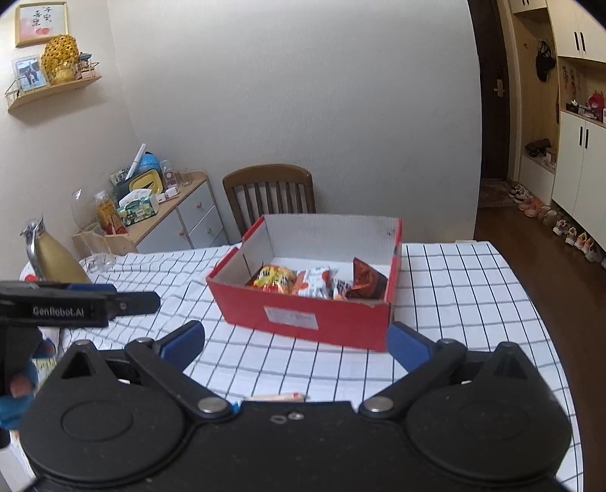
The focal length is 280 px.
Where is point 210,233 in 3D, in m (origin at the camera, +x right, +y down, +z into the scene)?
(-0.414, -0.118, 1.307)

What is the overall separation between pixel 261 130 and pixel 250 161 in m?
0.16

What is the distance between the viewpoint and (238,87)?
1.03 meters

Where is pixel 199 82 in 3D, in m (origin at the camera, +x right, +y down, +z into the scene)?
(-0.435, -0.778, 1.021)

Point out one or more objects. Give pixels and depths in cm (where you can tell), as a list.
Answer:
- sideboard (171, 220): 101.6 cm
- gold jug (53, 257)
- yellow-red snack packet (275, 280): 48.7 cm
- white-orange packet (316, 282): 44.3 cm
- glass (99, 246)
- red cardboard box (303, 314): 38.5 cm

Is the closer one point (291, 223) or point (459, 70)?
point (291, 223)

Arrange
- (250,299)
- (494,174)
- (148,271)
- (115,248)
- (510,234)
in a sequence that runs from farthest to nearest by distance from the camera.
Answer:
(494,174) > (510,234) > (115,248) > (148,271) > (250,299)

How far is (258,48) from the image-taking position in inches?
35.95

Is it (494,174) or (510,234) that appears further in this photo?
(494,174)

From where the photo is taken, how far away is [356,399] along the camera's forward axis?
33.2cm

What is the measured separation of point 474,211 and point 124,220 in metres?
1.56

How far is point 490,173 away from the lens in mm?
2415

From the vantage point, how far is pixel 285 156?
1189 millimetres

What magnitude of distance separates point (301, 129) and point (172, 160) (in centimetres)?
67.0

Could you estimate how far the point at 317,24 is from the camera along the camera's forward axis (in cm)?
82.4

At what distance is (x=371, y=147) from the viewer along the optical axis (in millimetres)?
1104

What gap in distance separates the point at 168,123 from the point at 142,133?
17.4cm

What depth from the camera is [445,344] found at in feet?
0.27
